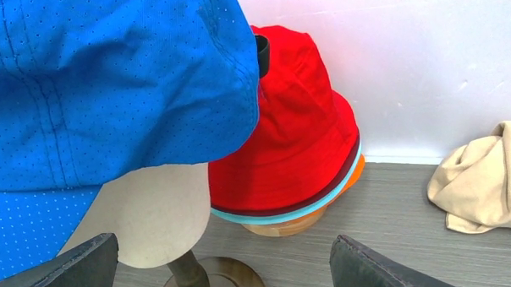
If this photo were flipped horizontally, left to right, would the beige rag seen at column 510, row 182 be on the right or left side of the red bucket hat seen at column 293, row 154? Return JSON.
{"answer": "left"}
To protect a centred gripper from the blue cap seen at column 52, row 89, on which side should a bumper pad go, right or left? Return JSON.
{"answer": "left"}
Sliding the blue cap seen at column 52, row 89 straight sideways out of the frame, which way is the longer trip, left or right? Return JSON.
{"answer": "right"}
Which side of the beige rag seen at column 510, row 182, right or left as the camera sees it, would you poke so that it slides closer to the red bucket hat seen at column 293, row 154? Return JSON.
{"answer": "right"}
